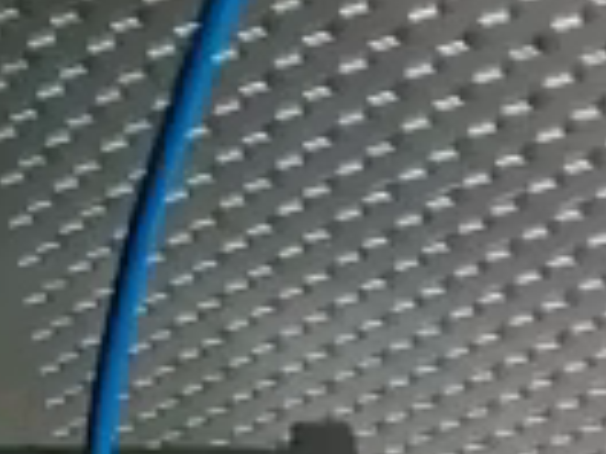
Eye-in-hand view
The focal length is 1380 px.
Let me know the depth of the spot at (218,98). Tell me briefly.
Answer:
I'd say 453 millimeters.
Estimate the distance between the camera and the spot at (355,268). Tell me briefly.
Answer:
Depth: 494 millimeters.
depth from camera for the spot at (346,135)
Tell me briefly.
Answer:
Close to 456 millimeters.
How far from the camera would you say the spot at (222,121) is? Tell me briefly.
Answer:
The camera is 460 millimeters from the spot at (222,121).
